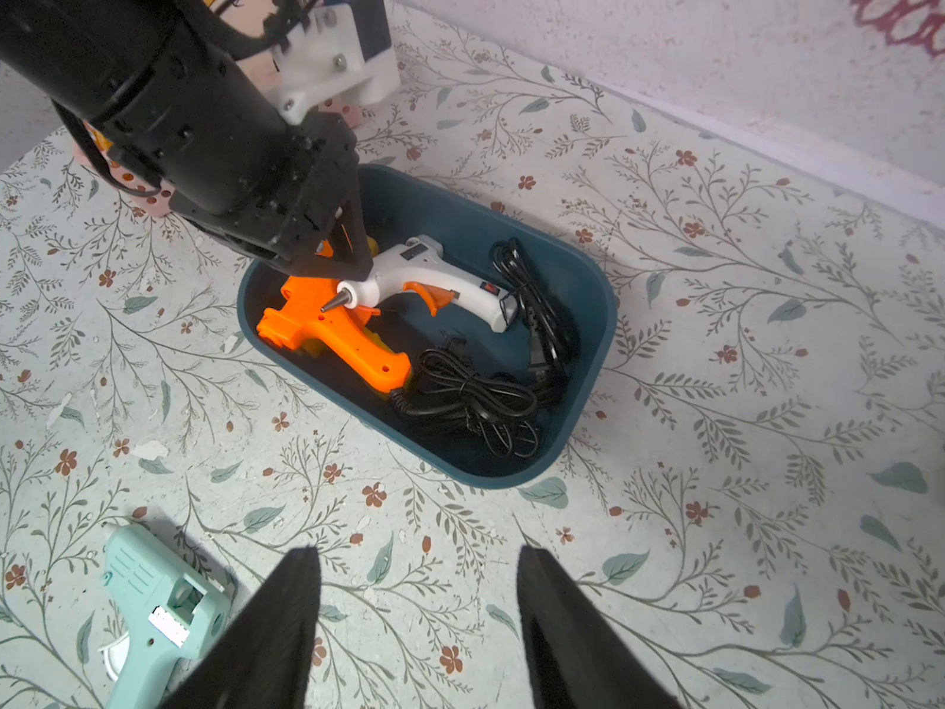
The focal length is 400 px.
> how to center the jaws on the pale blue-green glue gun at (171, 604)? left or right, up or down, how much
left: 16.0 cm; down: 16.6 cm
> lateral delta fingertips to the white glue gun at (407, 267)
left: 1.0 cm
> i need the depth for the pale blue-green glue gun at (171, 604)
approx. 25.7 cm
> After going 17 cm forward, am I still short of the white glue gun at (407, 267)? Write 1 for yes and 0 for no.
1
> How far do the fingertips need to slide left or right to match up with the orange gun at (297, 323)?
left: 9.0 cm
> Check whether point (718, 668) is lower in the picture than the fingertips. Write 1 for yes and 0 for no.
1
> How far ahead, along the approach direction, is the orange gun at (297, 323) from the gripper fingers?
approx. 20.6 cm
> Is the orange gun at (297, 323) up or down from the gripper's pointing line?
down
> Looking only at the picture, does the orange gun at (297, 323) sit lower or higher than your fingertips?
higher
